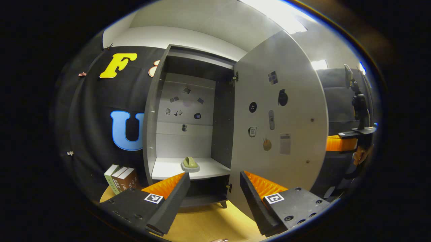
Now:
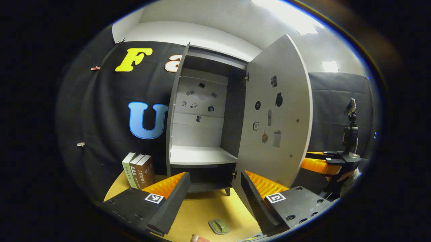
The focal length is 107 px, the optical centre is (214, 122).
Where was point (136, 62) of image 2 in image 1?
[119, 68]
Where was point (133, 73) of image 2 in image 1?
[116, 79]
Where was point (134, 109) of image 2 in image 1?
[117, 118]
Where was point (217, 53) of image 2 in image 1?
[201, 53]
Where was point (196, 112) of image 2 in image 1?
[181, 120]
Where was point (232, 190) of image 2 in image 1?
[229, 202]
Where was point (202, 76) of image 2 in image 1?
[187, 81]
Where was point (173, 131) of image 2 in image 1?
[157, 142]
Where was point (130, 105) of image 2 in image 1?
[112, 114]
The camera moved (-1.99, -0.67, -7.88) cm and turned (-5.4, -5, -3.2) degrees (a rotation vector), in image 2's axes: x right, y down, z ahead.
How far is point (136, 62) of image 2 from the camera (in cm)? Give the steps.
Same point in image 1: (119, 68)
Lens distortion: too large to triangulate
Depth by eye ≈ 58.4 cm
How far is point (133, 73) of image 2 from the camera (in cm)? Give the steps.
Same point in image 1: (116, 79)
Lens distortion: too large to triangulate
Depth by eye ≈ 59.5 cm
